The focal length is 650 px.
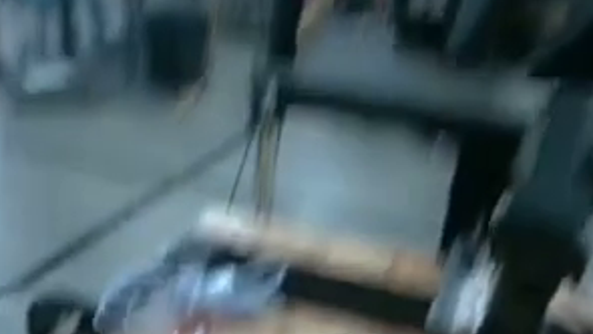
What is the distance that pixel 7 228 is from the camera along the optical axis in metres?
2.52

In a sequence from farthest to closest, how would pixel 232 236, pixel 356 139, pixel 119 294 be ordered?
pixel 356 139 → pixel 232 236 → pixel 119 294

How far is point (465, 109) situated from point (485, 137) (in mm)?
50

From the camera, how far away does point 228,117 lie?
415.6 centimetres

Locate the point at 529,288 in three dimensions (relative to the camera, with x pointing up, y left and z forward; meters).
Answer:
(-0.111, -0.213, 0.582)

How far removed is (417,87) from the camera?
3.403ft

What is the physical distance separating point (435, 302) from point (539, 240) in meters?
0.16

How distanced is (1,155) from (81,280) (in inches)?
52.06

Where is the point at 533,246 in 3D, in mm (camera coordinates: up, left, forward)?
(-67, -198, 536)

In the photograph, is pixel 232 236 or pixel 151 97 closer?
pixel 232 236

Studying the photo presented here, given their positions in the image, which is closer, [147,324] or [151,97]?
[147,324]

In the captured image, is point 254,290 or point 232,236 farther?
point 232,236

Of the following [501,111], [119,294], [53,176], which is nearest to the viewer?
[119,294]

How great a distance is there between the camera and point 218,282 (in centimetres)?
61.2

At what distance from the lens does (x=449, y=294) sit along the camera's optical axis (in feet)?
2.20

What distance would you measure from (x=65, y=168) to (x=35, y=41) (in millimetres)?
1595

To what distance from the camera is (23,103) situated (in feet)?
13.23

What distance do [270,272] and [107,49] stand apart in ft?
13.32

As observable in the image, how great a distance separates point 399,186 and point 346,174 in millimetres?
287

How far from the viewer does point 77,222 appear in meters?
2.63

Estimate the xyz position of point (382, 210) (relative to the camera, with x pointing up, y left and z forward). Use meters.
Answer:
(-0.201, -0.392, 2.952)

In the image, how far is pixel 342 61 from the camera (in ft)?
3.74

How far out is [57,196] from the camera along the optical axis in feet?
9.33
